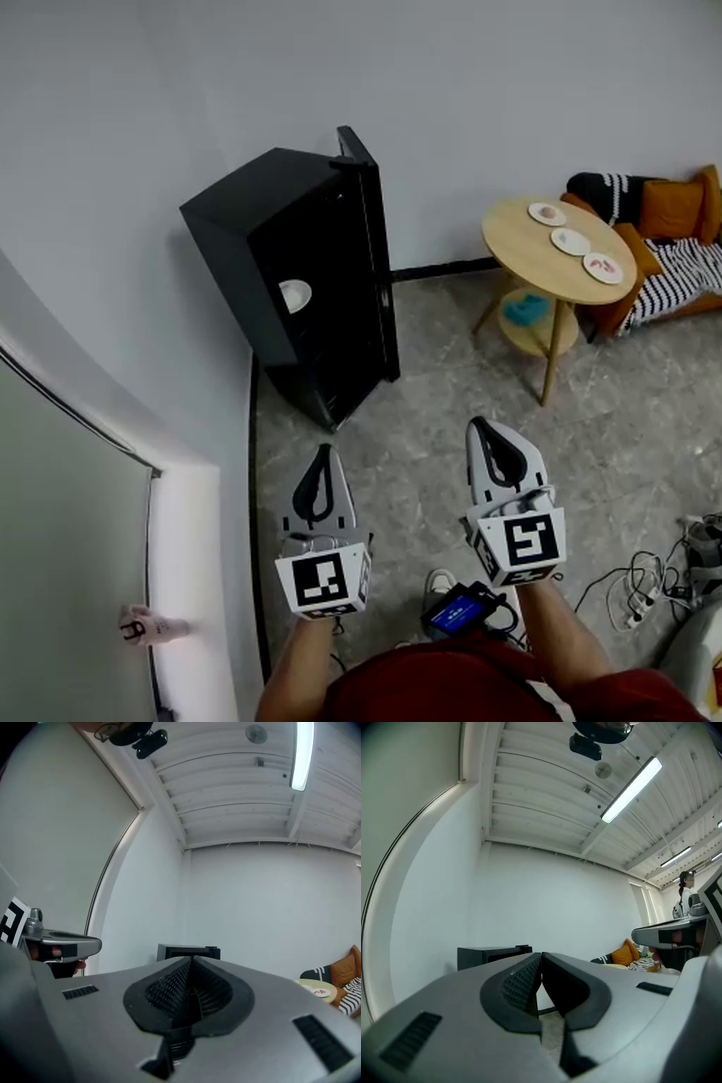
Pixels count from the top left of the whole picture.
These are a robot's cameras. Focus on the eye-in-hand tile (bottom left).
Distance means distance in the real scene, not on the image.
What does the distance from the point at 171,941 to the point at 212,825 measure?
2152mm

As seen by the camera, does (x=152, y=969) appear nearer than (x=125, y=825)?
Yes

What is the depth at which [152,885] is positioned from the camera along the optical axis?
1214 mm

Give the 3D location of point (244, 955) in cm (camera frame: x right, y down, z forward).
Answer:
(85.7, 72.1, 120.6)

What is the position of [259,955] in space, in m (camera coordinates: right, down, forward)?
(1.059, 0.727, 1.118)

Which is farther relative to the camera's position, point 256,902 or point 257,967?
point 256,902

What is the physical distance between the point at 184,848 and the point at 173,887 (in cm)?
97.3

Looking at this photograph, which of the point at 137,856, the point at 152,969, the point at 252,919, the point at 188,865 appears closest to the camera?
the point at 152,969

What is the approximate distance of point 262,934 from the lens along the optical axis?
118.8 centimetres

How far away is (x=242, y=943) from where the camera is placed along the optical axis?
4.150 ft

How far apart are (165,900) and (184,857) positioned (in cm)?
109.9

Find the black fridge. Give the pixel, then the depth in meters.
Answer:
(187, 951), 0.746 meters

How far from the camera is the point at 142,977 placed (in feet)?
0.216

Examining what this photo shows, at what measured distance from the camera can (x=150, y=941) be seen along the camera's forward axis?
1.150 meters

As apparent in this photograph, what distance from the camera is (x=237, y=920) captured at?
4.554ft

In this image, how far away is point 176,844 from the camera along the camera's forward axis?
1.800m

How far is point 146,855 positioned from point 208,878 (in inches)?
43.50

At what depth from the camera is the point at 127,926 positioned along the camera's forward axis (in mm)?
875
